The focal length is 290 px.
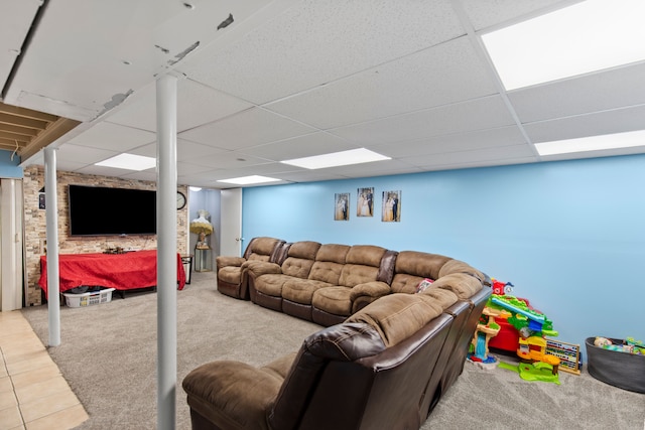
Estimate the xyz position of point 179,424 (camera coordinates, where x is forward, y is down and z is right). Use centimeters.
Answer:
(197, 142, -97)

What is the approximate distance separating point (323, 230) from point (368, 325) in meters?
4.29

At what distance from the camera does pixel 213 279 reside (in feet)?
21.4

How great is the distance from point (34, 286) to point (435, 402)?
5800 mm

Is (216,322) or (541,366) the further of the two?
(216,322)

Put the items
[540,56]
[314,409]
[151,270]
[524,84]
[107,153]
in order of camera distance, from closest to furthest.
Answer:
1. [314,409]
2. [540,56]
3. [524,84]
4. [107,153]
5. [151,270]

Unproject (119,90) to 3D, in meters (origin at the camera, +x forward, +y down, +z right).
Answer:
(1.71, -0.74, -1.20)

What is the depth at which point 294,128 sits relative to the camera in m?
2.41

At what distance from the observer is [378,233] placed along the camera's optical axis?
4.73 metres

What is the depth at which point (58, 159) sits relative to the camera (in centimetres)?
392

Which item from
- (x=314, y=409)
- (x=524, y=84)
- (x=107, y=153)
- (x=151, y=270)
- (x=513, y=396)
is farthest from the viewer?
(x=151, y=270)

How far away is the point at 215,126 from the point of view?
7.77ft

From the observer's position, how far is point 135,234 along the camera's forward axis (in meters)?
5.82

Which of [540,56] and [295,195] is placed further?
[295,195]

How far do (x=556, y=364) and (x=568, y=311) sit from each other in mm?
734

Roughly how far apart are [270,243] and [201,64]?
4.59 meters

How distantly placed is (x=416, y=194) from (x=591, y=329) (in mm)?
2434

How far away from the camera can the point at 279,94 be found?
175 centimetres

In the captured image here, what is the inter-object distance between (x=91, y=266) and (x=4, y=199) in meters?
1.45

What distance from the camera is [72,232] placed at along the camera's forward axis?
16.5 feet

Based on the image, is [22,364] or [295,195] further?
[295,195]

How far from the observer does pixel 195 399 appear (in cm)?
151

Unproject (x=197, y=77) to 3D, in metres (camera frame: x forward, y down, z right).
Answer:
(1.54, -0.73, -0.67)
